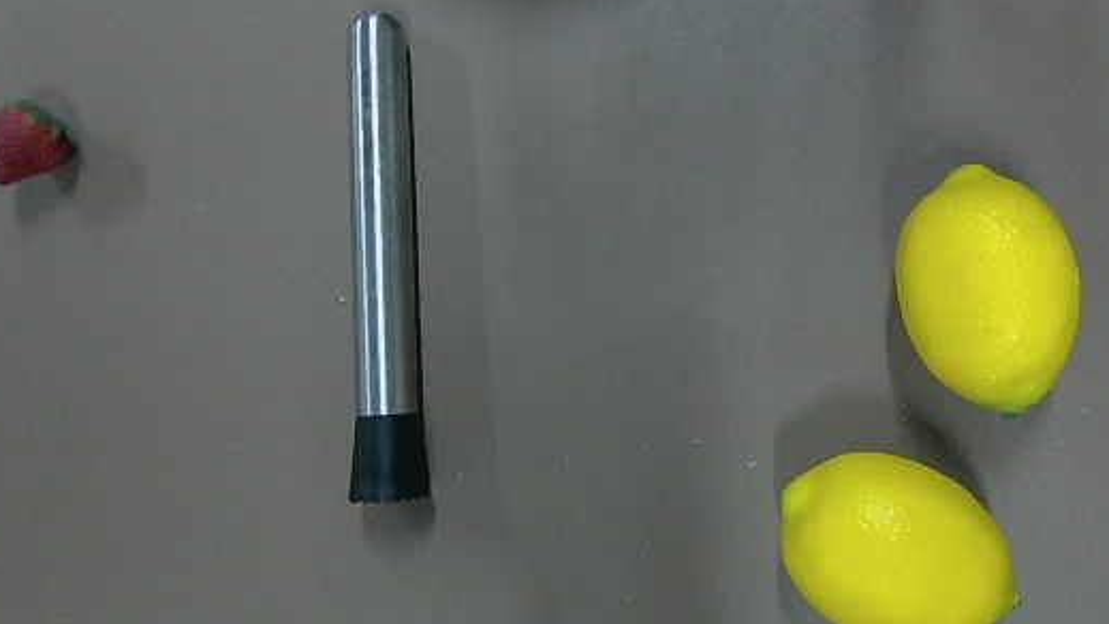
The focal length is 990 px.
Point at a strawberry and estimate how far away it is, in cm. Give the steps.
Position in the image: (26, 144)
Edges: (18, 100), (36, 175)
Apparent size = sqrt((36 - 18)^2 + (175 - 100)^2) = 77 px
Actual size: about 3.2 cm
Distance from the camera = focal length * actual size / apparent size = 990 * 3.2 / 77 = 41.1 cm
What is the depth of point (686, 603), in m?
0.41
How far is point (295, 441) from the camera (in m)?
0.43
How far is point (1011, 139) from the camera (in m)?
0.41
